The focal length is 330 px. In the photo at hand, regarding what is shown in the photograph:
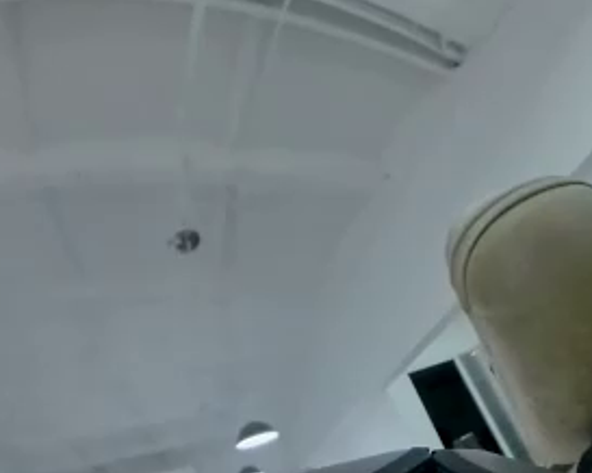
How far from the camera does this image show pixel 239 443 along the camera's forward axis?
3.960m

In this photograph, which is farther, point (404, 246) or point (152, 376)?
point (152, 376)

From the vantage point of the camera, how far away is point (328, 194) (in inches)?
127.50

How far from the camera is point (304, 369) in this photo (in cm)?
516.5

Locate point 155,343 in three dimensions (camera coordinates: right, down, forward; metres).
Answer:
(-1.837, 1.278, 4.202)

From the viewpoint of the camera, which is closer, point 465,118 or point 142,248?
point 465,118

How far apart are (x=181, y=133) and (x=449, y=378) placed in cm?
465.0

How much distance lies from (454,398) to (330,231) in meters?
3.153

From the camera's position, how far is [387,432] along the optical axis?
3868mm

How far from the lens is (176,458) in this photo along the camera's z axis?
5.691 m

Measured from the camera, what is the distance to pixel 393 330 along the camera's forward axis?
3.067m

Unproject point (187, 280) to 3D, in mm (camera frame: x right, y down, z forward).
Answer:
(-1160, 445, 3653)

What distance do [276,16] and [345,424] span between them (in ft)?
16.430

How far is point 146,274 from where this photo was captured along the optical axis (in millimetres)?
3438

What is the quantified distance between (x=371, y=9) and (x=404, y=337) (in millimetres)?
2718

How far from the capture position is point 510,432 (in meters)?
3.497

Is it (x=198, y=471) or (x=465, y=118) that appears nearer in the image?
(x=465, y=118)
